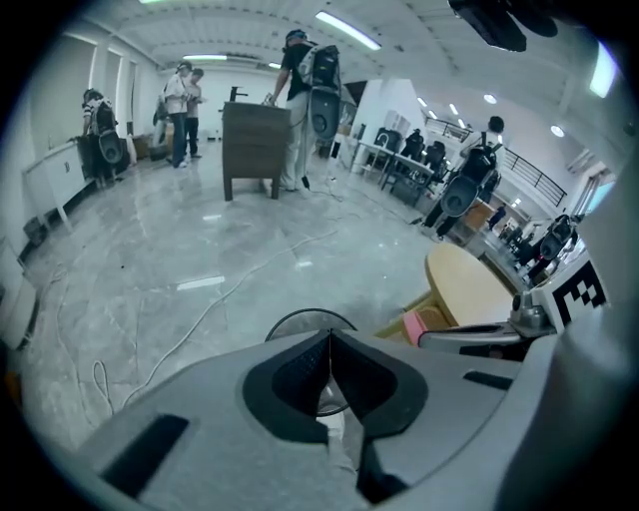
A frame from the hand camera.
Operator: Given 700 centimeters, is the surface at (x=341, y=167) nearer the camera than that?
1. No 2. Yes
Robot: 2
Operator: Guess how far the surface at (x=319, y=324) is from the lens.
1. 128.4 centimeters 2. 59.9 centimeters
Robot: 2
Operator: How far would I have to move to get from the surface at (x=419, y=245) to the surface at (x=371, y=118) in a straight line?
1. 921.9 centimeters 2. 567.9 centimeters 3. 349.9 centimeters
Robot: 3
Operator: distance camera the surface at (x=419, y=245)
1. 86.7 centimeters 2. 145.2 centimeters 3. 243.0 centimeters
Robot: 2
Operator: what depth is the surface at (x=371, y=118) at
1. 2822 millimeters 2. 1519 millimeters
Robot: 1
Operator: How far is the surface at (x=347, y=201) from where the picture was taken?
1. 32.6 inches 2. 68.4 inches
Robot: 2
